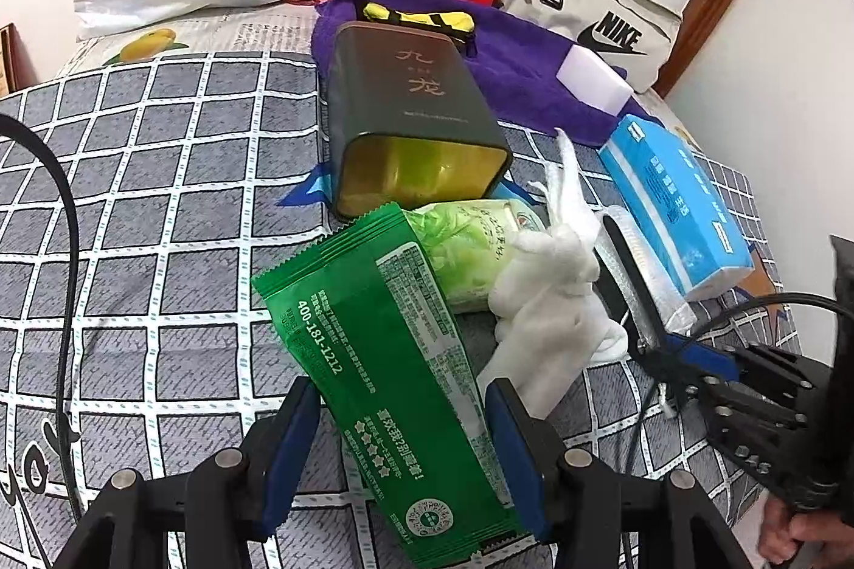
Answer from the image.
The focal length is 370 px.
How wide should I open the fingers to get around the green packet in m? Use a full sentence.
Measured across, the green packet comes to 0.045m.
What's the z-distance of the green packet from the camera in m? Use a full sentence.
In this image, the depth of the green packet is roughly 0.108m.
